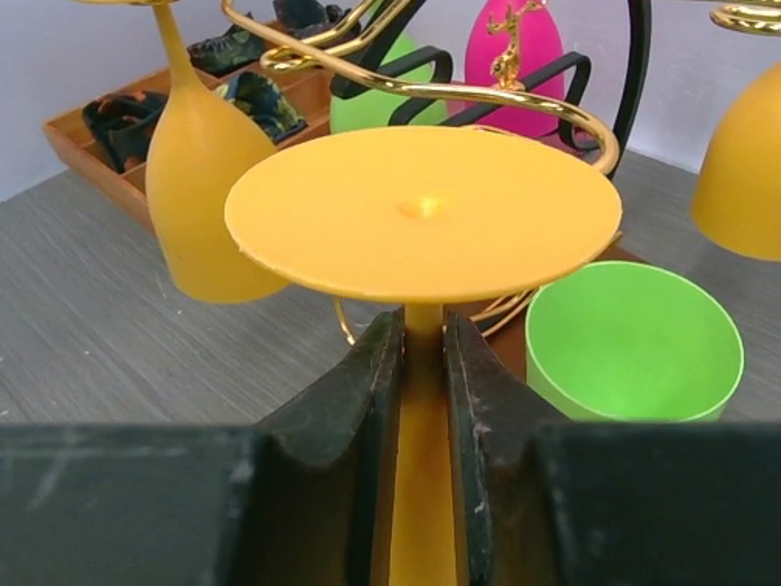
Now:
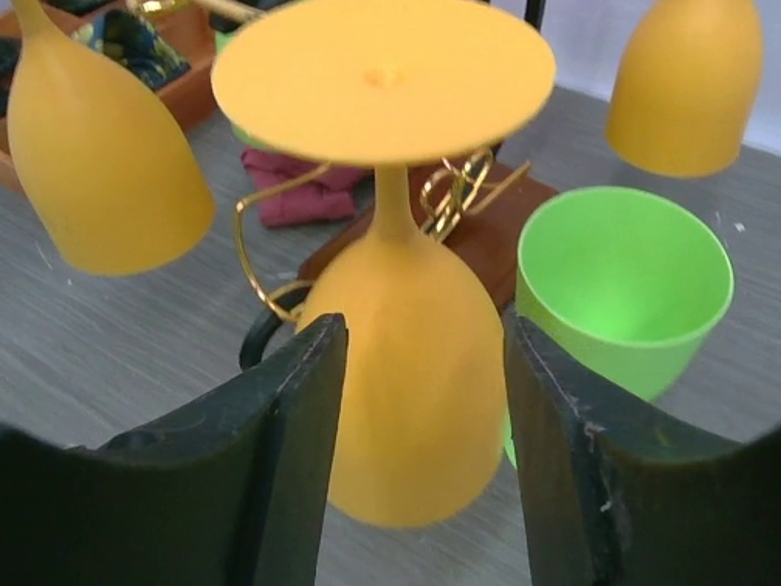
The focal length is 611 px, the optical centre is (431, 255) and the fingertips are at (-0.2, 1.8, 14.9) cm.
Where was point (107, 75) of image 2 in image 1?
[235, 127]
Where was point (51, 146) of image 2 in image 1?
[181, 187]
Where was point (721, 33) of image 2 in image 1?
out of view
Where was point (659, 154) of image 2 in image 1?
[744, 236]
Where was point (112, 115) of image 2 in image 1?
[234, 163]
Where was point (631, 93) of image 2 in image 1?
[718, 174]
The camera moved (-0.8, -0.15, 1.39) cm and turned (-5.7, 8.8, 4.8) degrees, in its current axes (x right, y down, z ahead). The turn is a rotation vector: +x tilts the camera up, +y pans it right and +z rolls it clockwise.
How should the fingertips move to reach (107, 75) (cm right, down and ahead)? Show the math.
Match in image 1: (235, 127)
Lens distortion: small
Corrected for the turn = (235, 127) rotated by (5.7, -8.8, -4.8) degrees = (104, 74)
Disparity in x = 104 - 107 = -3 px, too small to triangulate
Depth ~ 27.7 cm
Right of the camera ~ -14.9 cm
Down from the camera ~ -8.3 cm
Offset = (right, down, depth) - fingertips = (-14.9, -8.3, 27.7) - (-0.2, 1.8, 14.9) = (-14.7, -10.1, 12.8) cm
Is that point where the fingertips would close? no
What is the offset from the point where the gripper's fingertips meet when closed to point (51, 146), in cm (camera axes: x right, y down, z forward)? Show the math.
Match in image 1: (181, 187)
Lens distortion: small
Corrected for the turn = (181, 187) rotated by (5.7, -8.8, -4.8) degrees = (50, 144)
Disparity in y = 144 - 146 = -2 px, too small to triangulate
Depth ~ 27.0 cm
Right of the camera ~ -17.0 cm
Down from the camera ~ -4.9 cm
Offset = (right, down, depth) - fingertips = (-17.0, -4.9, 27.0) - (-0.2, 1.8, 14.9) = (-16.8, -6.7, 12.1) cm
Is that point where the fingertips would close? no
